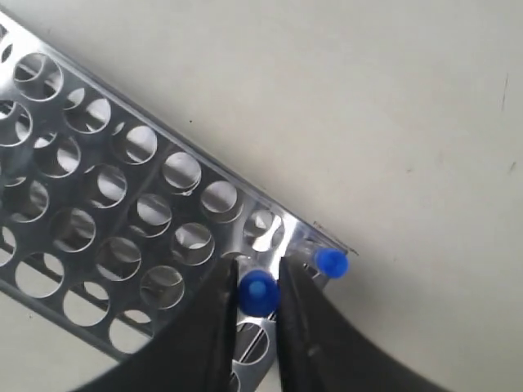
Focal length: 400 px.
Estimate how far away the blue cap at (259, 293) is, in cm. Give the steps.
Physical size ≈ 1.3 cm
Edge pixels: (259, 270), (259, 316)
Size in the image = 316 - 270 = 46 px
Depth = focal length * physical size / size in the image = 400 * 1.3 / 46 = 11.3 cm
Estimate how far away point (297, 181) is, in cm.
29.9
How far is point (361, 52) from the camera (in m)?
0.30
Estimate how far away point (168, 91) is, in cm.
28.4
